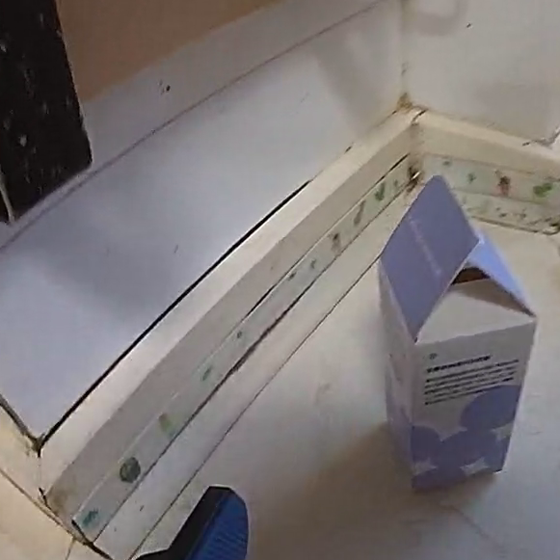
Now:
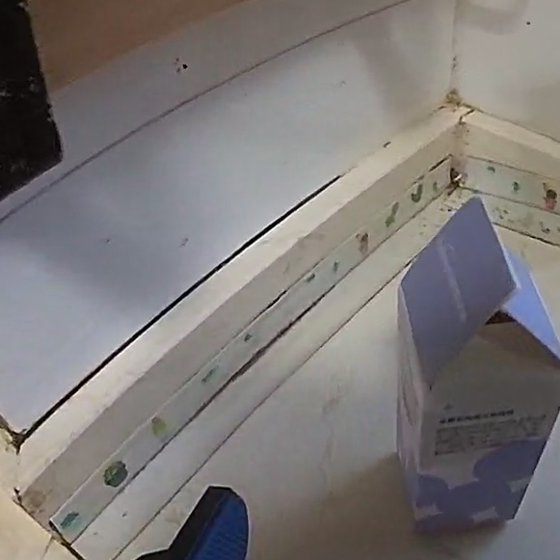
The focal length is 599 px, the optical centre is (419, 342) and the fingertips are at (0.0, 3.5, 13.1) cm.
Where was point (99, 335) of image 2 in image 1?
[105, 342]
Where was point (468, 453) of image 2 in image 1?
[455, 402]
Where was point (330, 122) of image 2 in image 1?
[297, 132]
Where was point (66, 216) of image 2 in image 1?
[71, 230]
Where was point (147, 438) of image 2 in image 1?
[156, 434]
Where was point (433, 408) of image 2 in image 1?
[419, 358]
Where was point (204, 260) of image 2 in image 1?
[195, 266]
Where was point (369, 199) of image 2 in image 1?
[338, 199]
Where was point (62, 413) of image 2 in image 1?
[77, 415]
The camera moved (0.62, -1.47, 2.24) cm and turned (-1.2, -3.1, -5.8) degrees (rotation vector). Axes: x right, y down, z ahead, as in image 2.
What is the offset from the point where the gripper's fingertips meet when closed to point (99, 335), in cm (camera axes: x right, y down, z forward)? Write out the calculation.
Same point in image 1: (105, 342)
Lens distortion: noticeable, but triangulation still works here
Without the rotation = (105, 342) rotated by (1.2, 3.1, 5.8) degrees = (147, 300)
Shift in x = 147 - 99 = 48 px
Pixels from centre = 147 - 419 = -272 px
Depth = (focal length × move right - pixels from centre × move ahead) / shift = (599 × 0.62 - (-272) × 2.24) / 48 = (371.38 - (-609.28)) / 48 = 980.66 / 48 = 20.4 cm
Right of the camera ≈ -12.1 cm
Down from the camera ≈ -0.3 cm
From the fingertips = (right, down, depth) - fingertips = (-12.1, -0.3, 20.4) - (0.0, 3.5, 13.1) = (-12.1, -3.8, 7.3) cm
Would the fingertips close on that exact spot? no
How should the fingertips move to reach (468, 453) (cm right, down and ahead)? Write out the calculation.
Same point in image 1: (455, 402)
Lens distortion: small
Without the rotation = (455, 402) rotated by (1.2, 3.1, 5.8) degrees = (482, 395)
Shift in y = 395 - 453 = -58 px
Pixels from centre = 395 - 342 = 53 px
Depth = (focal length × move down - pixels from centre × move ahead) / shift = (599 × (-1.47) - 53 × 2.24) / (-58) = (-880.53 - 118.72) / (-58) = -999.25 / (-58) = 17.2 cm
Right of the camera = (x - centre x) × depth / focal length = (468 - 419) × 17.2 / 599 = 1.4 cm
Down from the camera = (y - centre y) × depth / focal length = (453 - 342) × 17.2 / 599 = 3.2 cm
From the fingertips = (right, down, depth) - fingertips = (1.4, 3.2, 17.2) - (0.0, 3.5, 13.1) = (1.4, -0.3, 4.1) cm
Would the fingertips close on that exact spot? no
